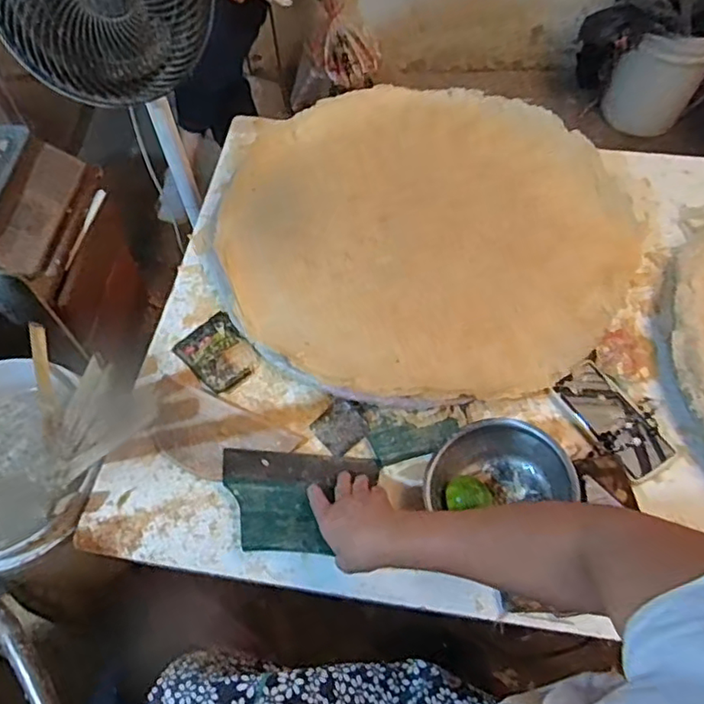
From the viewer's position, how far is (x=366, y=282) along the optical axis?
0.86 m

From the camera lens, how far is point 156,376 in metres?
0.81

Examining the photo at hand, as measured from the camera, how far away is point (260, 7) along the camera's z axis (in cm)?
150.9

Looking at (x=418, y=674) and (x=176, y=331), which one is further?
(x=176, y=331)

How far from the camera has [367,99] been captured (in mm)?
1055

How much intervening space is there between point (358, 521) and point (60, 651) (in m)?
0.70

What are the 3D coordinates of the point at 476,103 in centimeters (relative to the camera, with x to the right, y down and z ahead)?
(21.7, -43.2, 102.2)

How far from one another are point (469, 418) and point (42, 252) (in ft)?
3.05

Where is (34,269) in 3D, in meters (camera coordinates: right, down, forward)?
(-0.633, -0.165, 1.165)

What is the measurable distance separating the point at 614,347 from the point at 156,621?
35.37 inches

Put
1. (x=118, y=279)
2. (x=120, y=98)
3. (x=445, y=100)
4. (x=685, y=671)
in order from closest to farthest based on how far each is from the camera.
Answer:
(x=685, y=671)
(x=120, y=98)
(x=445, y=100)
(x=118, y=279)

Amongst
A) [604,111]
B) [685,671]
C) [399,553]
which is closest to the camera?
[685,671]

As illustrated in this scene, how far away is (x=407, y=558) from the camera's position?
0.56 metres

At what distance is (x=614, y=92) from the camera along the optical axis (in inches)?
78.39

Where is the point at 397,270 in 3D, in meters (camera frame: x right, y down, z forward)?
(0.067, -0.121, 0.872)

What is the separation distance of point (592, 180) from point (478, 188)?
178 millimetres

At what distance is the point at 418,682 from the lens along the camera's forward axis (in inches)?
22.10

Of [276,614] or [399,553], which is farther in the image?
[276,614]

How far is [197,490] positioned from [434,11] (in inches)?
75.62

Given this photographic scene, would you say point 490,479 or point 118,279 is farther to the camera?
point 118,279

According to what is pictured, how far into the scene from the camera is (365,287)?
861 millimetres

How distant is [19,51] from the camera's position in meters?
0.73

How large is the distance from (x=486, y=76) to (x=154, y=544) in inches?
81.40
